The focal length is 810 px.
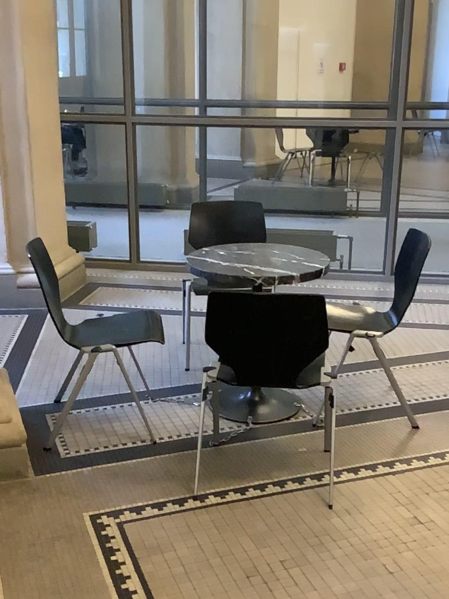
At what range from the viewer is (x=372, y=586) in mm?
2470

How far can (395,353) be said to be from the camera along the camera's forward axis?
453cm

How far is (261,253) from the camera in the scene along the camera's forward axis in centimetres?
369

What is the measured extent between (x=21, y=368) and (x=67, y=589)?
1.99 m

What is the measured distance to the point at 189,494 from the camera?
299 cm

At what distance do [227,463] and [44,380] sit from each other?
1319mm

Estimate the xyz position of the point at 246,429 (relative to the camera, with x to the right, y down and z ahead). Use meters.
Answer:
(0.09, 0.55, 3.40)

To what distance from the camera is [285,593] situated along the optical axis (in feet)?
7.98

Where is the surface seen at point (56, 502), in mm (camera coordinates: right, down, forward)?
(-613, 738, 2933)

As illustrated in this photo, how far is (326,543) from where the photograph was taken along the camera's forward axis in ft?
8.84

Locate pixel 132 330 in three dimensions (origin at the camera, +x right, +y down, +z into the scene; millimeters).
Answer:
(-442, 150, 3886)

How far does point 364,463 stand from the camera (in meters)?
3.25

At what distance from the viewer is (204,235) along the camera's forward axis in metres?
4.34

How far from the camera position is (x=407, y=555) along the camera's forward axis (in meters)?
2.63
